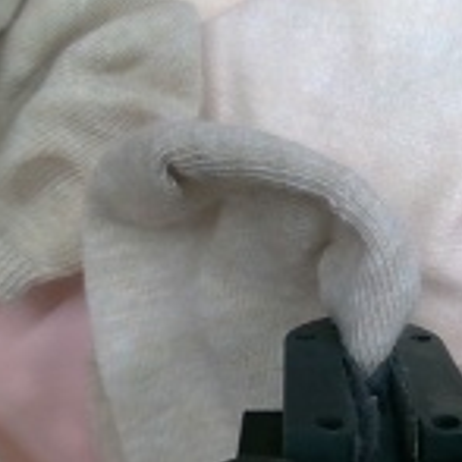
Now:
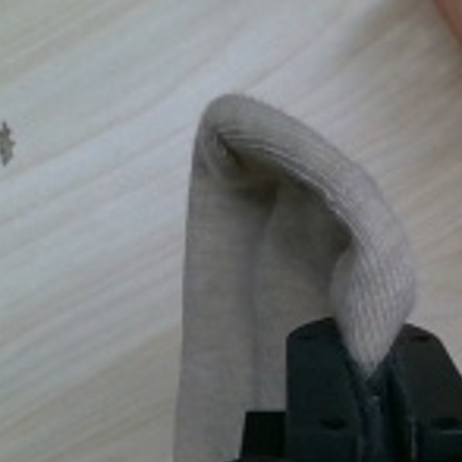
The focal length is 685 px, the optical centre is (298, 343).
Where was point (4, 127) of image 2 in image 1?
out of view
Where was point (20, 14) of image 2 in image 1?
out of view
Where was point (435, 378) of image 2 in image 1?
on the gripper
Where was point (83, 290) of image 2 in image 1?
out of view
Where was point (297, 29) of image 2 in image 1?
out of view
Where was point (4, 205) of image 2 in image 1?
out of view
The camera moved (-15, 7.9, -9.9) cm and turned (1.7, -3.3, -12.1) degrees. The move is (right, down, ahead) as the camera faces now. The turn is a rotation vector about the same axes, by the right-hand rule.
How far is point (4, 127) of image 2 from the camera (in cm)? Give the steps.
In image 1: out of view, so can't triangulate
Estimated depth ≈ 25.3 cm
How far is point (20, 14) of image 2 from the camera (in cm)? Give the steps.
In image 1: out of view, so can't triangulate
Estimated depth ≈ 25.4 cm
